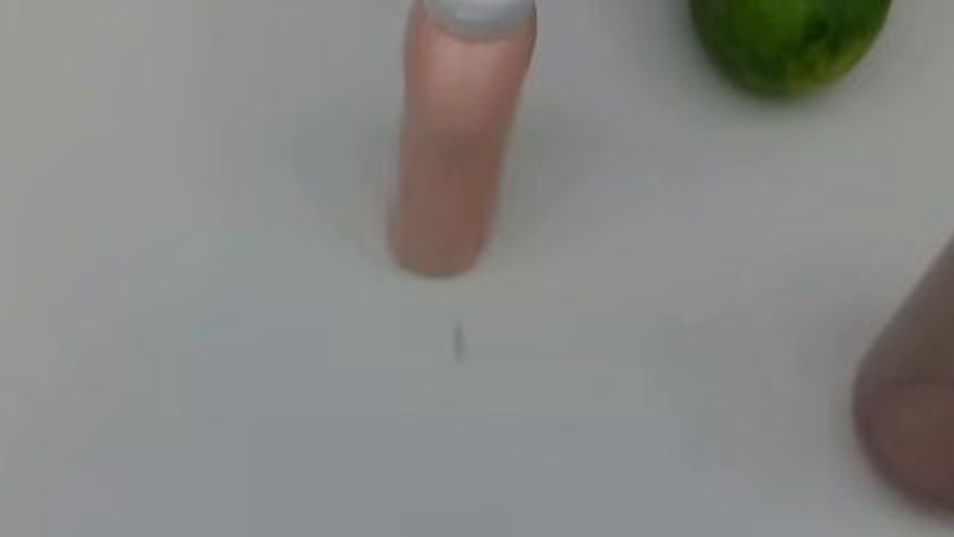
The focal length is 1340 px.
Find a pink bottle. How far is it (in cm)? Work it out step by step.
Pixel: (471, 43)
Edge pixels: (406, 74), (518, 100)
Span in pixels = √((518 − 406)² + (100 − 74)²) = 115 px
Real span ≈ 2.8 cm
Distance from the camera = focal length × real span ÷ span in pixels = 1340 × 2.8 ÷ 115 = 32.6 cm
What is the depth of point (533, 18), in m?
0.325
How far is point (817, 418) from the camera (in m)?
0.387
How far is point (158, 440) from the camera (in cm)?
36.9
